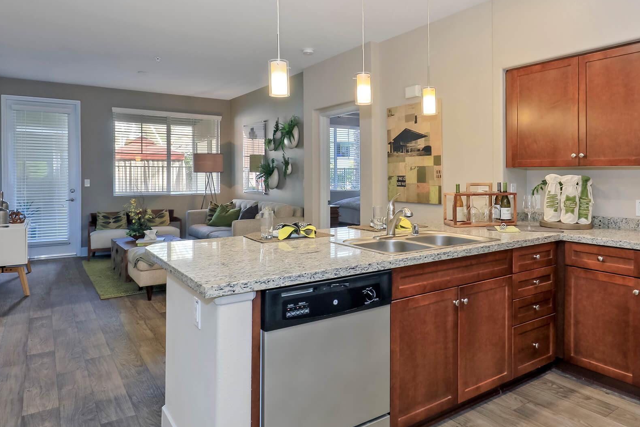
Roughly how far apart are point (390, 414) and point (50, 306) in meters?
3.91

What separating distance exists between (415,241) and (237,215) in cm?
475

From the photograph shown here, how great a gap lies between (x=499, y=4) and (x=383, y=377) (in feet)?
9.52

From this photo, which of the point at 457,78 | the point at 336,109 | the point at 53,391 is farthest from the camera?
the point at 336,109

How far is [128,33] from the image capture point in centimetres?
464

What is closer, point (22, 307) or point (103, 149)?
point (22, 307)

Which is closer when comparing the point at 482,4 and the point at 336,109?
the point at 482,4

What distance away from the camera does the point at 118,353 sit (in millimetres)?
3560

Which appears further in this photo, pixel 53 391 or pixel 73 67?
pixel 73 67

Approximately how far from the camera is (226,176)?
880 cm

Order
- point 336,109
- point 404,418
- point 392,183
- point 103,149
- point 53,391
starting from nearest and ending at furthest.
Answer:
point 404,418 < point 53,391 < point 392,183 < point 336,109 < point 103,149

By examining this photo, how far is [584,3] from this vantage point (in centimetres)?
286

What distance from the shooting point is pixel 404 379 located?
2.26m

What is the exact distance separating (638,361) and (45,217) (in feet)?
25.6

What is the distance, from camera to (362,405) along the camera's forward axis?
2.11 meters

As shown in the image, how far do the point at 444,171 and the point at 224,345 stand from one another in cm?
282

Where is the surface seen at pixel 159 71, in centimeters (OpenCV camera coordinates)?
(-213, -193, 632)

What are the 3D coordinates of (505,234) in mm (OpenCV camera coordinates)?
(1192, 131, 2894)

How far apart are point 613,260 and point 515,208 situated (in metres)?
0.86

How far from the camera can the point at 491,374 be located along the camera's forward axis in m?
2.63

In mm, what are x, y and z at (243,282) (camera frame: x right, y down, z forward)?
(-268, 240, 1734)

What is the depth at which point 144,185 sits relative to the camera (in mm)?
8140

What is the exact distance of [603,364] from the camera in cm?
272
